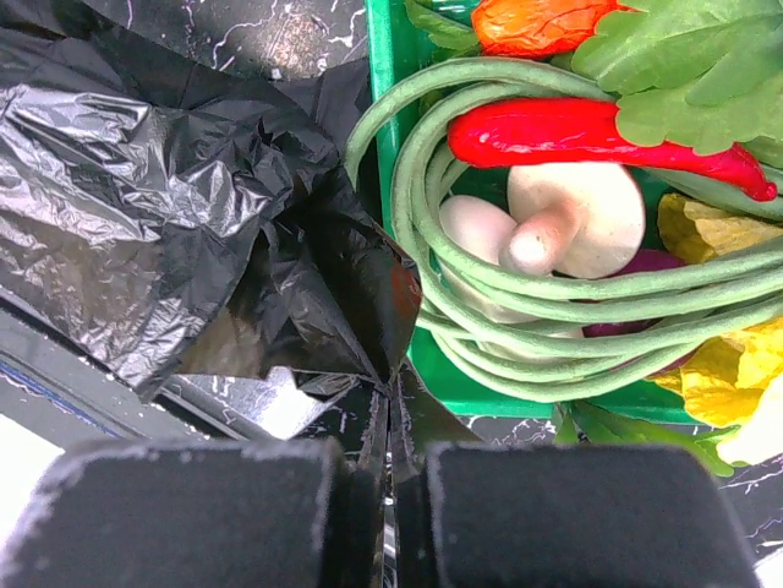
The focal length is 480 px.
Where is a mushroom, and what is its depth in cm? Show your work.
Position in the image: (578, 213)
Edges: (512, 215), (644, 224)
Size in pixels = √((644 - 512)² + (224 - 215)²) = 132 px
True size ≈ 7.3 cm
Depth = focal length · true size / size in pixels = 480 · 7.3 / 132 = 26.5 cm
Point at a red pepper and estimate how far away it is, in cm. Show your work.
Position in the image: (523, 131)
Edges: (452, 123), (755, 159)
Size in pixels = √((755 - 452)² + (159 - 123)²) = 305 px
True size ≈ 14.0 cm
Depth = focal length · true size / size in pixels = 480 · 14.0 / 305 = 22.0 cm
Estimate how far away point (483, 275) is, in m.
0.229
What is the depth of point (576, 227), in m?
0.249
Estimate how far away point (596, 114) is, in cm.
21.6
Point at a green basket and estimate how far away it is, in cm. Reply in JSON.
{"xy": [400, 49], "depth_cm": 22.8}
